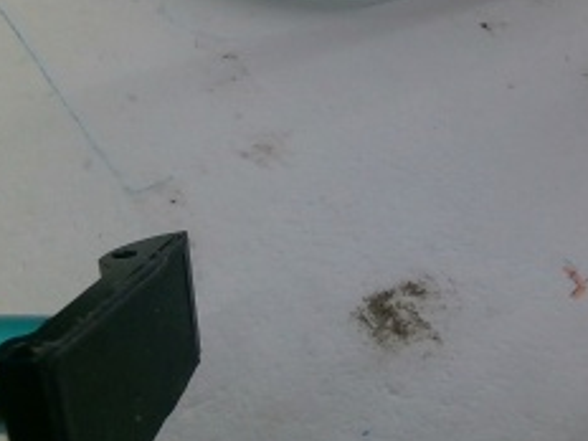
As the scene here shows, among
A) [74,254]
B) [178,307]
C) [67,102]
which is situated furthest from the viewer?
[67,102]

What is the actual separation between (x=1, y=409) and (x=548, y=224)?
0.156 meters

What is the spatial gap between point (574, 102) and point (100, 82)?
18.2 centimetres

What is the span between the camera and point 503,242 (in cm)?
16.5

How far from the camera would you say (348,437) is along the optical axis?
12.9cm

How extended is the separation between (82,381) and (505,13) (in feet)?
0.821

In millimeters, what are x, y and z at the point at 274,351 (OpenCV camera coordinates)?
(-4, 34, 144)

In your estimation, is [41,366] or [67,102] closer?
[41,366]

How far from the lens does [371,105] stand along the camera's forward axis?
0.207 metres

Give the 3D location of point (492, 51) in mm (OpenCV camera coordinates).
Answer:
(86, -74, 230)

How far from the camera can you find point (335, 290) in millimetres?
155

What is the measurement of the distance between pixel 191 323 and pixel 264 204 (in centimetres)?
8.0

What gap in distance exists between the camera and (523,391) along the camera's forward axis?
0.439 ft

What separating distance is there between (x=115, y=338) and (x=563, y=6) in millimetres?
270

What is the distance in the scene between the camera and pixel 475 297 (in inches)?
5.99

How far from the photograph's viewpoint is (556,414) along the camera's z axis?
13.0 centimetres

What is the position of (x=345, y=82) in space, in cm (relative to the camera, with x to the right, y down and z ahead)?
(2.1, -5.4, 21.5)

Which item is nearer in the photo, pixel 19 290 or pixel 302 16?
pixel 19 290

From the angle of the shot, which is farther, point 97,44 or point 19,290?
point 97,44

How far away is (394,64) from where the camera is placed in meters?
0.223

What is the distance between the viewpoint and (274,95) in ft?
0.688

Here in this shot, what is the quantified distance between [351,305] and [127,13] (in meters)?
0.165

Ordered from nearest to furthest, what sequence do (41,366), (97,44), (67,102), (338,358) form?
(41,366) < (338,358) < (67,102) < (97,44)
